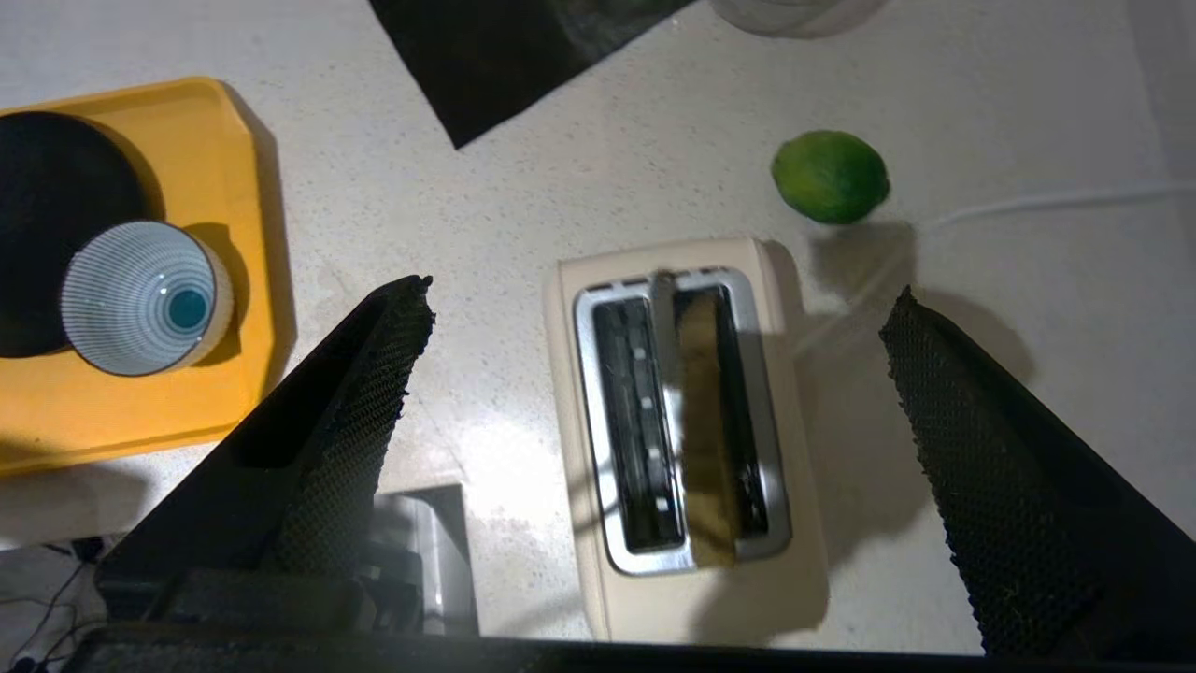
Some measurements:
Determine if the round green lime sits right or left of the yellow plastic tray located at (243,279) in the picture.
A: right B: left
A: right
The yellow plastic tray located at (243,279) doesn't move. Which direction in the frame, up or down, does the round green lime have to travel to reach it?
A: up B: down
B: down
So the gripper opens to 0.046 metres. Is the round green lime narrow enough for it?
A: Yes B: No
B: No
